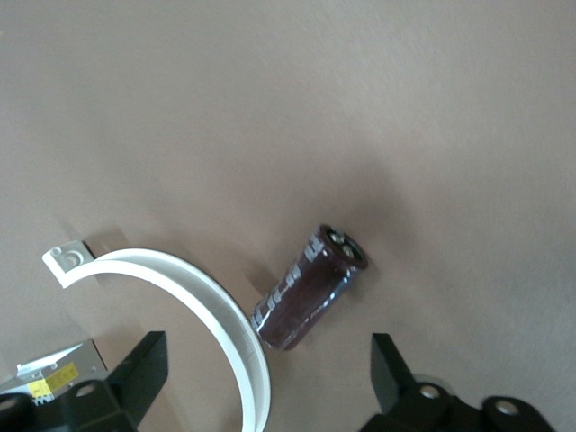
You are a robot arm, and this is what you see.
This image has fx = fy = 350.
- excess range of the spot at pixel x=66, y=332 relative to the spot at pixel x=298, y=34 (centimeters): 9.7
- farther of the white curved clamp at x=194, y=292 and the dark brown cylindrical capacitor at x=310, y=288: white curved clamp
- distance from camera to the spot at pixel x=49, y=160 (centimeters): 22.9
